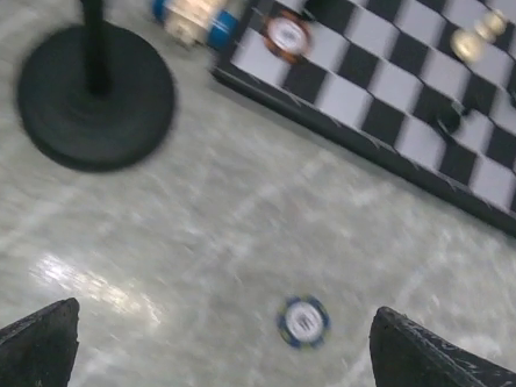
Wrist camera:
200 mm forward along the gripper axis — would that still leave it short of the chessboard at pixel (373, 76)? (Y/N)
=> Y
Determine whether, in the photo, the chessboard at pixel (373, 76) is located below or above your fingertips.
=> above
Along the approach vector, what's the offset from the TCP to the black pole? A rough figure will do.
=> 209 mm
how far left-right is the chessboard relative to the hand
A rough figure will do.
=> 109 mm to the right
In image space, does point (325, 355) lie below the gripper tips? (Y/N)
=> Y
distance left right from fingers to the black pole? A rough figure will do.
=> 89 mm to the left
